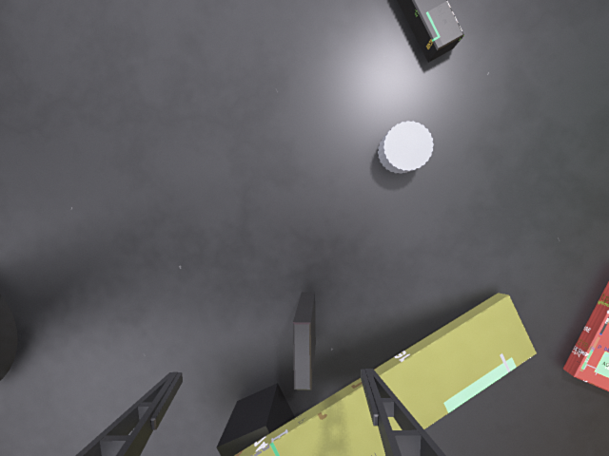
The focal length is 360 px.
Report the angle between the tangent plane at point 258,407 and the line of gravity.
0°

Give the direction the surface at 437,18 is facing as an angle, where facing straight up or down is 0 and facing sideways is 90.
0°

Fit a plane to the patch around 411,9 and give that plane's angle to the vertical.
1°

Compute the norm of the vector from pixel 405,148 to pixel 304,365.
127 millimeters

